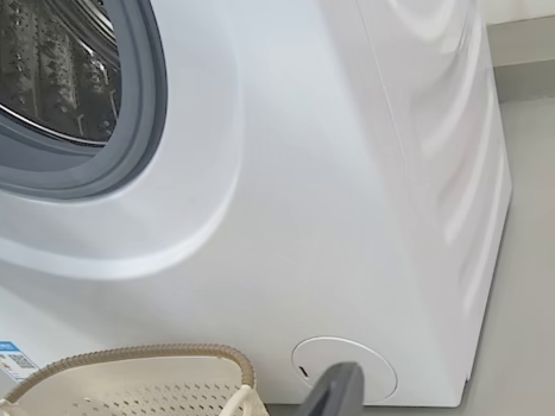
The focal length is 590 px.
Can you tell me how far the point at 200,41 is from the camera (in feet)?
1.424

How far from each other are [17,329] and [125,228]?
0.241 m

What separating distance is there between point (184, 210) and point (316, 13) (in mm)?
227

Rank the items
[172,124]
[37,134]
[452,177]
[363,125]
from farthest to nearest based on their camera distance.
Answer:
1. [37,134]
2. [452,177]
3. [172,124]
4. [363,125]

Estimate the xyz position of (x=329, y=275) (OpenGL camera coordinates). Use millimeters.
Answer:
(42, -55, -493)

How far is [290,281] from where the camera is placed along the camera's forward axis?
51.5 cm

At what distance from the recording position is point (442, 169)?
531 mm

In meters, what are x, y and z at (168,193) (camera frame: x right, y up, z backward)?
(-0.084, 0.010, -0.536)

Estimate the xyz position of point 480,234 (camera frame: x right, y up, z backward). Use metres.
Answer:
(0.223, -0.027, -0.638)

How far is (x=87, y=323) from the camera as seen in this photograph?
67.3 cm

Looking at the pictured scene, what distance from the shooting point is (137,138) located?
1.672 feet

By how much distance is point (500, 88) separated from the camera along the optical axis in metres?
1.066

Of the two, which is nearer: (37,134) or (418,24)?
(418,24)

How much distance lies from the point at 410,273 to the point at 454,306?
0.109 m

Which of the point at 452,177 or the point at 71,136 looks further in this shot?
the point at 71,136

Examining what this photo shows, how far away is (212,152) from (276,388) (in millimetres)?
270

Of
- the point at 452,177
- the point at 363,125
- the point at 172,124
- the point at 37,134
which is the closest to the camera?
the point at 363,125

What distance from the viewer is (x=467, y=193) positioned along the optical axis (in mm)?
600

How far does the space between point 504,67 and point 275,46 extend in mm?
787

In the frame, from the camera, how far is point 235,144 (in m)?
0.463

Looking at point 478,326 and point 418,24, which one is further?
point 478,326

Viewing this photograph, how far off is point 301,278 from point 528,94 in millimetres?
753

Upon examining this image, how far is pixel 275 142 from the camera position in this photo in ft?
1.427
